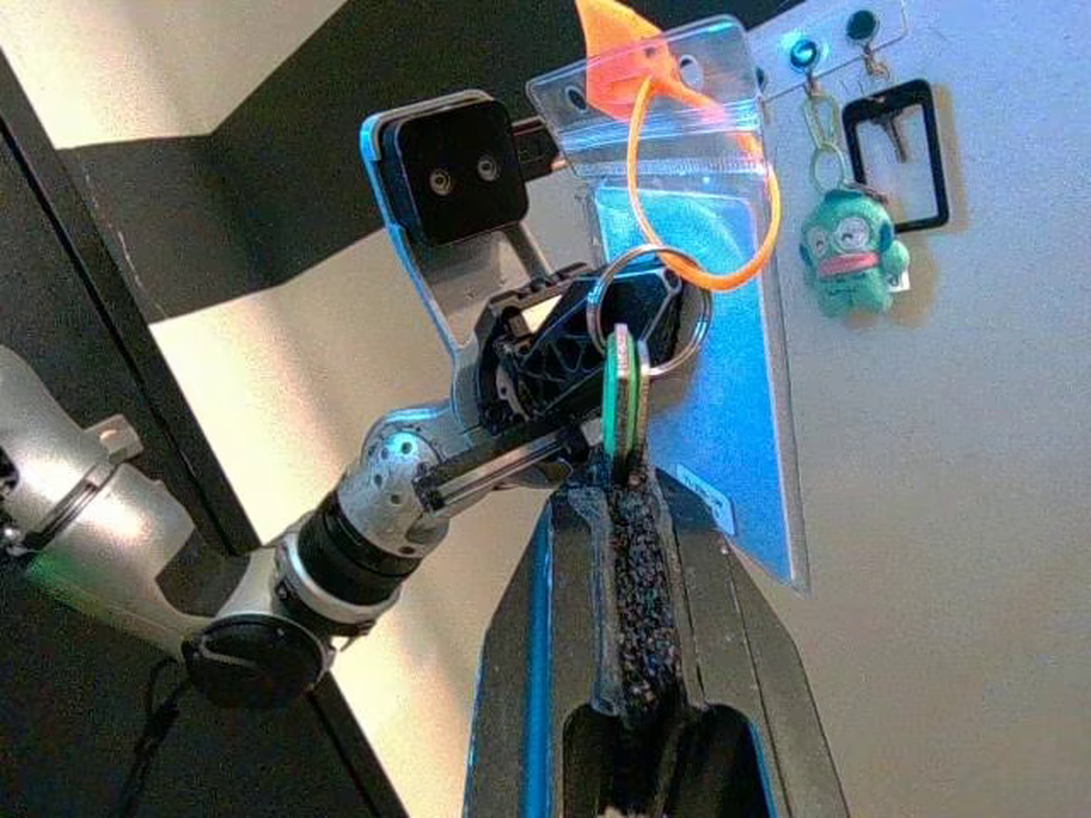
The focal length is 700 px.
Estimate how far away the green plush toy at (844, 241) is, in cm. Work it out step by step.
True size ≈ 9.6 cm
Edges: (823, 198), (880, 312)
Apparent size = sqrt((880 - 823)^2 + (312 - 198)^2) = 127 px
Distance from the camera = focal length * true size / apparent size = 700 * 9.6 / 127 = 52.9 cm
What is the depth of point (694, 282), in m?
0.120
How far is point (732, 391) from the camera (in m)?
0.122
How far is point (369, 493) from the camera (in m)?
0.293
